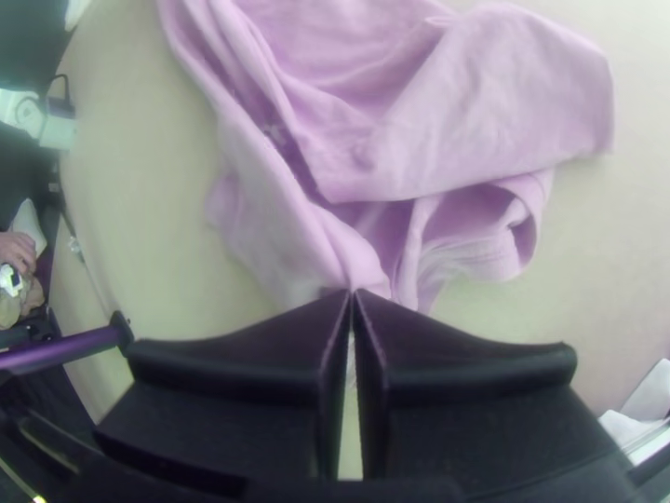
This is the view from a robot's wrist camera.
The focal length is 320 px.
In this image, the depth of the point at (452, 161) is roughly 13.5 centimetres.
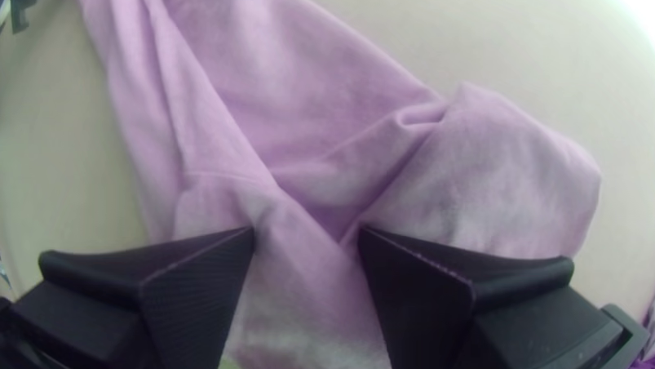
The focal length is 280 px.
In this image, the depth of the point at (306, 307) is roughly 10.9 centimetres.
